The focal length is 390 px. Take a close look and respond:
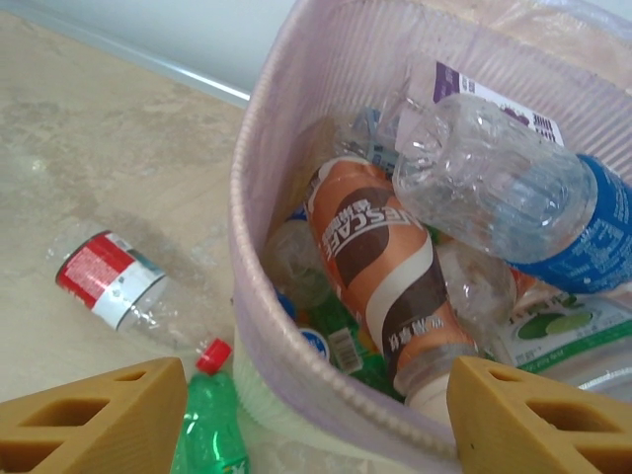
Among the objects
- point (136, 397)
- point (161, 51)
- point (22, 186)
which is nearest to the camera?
point (136, 397)

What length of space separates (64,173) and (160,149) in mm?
106

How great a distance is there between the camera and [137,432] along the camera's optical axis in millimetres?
72

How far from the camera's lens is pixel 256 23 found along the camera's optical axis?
0.544 metres

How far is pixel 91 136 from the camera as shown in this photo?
456mm

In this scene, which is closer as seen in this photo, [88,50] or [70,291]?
[70,291]

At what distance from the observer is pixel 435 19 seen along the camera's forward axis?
0.830 feet

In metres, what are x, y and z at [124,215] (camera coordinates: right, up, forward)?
(-0.203, 0.020, 0.417)

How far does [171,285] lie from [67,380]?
0.115 m

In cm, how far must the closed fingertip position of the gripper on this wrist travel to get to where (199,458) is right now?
24.5

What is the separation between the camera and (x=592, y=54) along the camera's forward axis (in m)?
0.257

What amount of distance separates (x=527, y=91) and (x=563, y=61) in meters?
0.027

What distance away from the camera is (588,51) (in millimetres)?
257

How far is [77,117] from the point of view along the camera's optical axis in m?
0.464

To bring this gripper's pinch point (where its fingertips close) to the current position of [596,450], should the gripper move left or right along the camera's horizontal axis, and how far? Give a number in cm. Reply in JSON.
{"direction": "right", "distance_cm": 4.2}

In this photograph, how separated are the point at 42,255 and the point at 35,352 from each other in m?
0.094

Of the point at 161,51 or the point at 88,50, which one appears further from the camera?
the point at 161,51

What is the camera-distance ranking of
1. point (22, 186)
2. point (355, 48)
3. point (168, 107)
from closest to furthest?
point (355, 48) → point (22, 186) → point (168, 107)

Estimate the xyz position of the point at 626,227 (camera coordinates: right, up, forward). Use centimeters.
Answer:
(14.5, 0.3, 17.8)

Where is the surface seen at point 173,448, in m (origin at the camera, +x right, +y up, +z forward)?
(-0.032, -0.049, 0.089)

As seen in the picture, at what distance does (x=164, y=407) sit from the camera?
83 millimetres

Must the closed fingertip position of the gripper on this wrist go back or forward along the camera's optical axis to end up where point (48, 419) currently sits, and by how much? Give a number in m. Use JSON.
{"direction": "back", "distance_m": 0.025}

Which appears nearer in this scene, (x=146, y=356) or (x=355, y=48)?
(x=355, y=48)

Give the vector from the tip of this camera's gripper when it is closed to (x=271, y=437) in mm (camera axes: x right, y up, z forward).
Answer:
(-39, -149, 254)

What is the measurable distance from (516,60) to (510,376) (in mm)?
263

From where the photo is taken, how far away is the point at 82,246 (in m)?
0.318

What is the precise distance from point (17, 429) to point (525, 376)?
92mm
